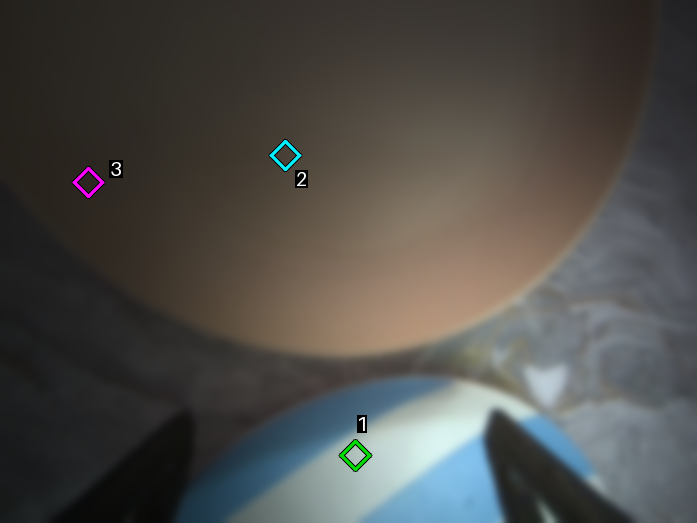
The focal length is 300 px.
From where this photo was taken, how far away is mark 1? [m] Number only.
0.107

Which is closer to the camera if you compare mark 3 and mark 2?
mark 3

